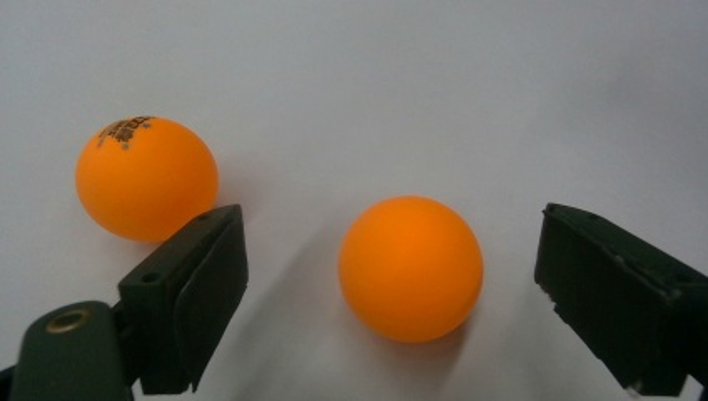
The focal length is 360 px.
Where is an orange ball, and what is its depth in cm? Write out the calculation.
Location: (411, 271)
Edges: (410, 196), (410, 341)
Size in pixels = 341 - 196 = 145 px
Real size: about 3.8 cm
Distance from the camera = focal length * real size / size in pixels = 360 * 3.8 / 145 = 9.4 cm
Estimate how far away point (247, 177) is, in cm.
14.6
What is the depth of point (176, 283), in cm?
6.3
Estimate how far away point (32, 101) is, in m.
0.17
